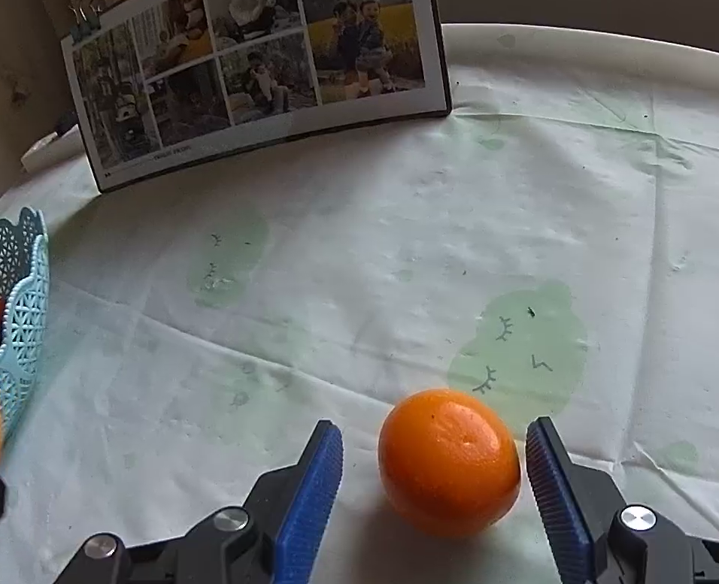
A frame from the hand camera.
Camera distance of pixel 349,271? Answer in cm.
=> Roughly 19.8 centimeters from the viewpoint.
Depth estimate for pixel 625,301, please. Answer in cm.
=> About 14.9 centimeters.
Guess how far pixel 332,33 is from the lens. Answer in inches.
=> Roughly 10.1 inches from the viewpoint.
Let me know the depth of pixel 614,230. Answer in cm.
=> 17.3 centimeters.
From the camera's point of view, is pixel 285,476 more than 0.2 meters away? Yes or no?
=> no
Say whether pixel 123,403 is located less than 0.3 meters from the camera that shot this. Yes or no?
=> yes
